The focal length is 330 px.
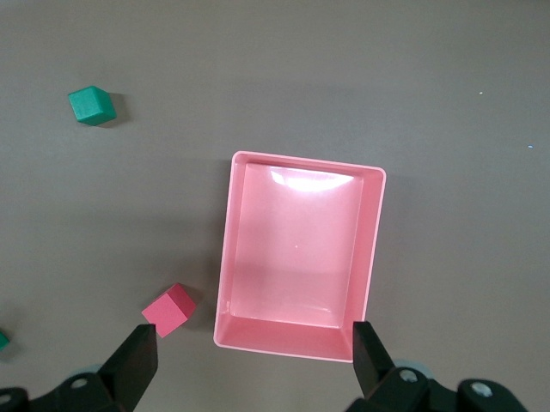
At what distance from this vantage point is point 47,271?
64.4cm

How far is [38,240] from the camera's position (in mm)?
639

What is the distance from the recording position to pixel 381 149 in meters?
0.605

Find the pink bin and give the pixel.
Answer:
(301,163)

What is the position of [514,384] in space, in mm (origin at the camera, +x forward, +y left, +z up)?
(640, -460, -344)

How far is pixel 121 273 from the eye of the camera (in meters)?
0.641

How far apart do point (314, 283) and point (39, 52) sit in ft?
2.181

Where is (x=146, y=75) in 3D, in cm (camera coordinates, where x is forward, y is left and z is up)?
(60.4, 23.9, 24.2)

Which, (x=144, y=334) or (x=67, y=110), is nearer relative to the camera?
(x=144, y=334)

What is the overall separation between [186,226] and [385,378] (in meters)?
0.562

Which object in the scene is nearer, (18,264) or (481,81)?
(481,81)

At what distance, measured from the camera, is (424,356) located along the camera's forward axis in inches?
25.19

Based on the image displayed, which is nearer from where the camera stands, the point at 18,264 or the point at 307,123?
the point at 307,123

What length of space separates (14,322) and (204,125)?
546 mm

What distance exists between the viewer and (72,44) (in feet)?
1.975

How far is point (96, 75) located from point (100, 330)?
19.35 inches

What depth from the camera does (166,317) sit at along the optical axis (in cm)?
57.9

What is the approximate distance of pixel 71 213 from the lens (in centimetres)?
63.2
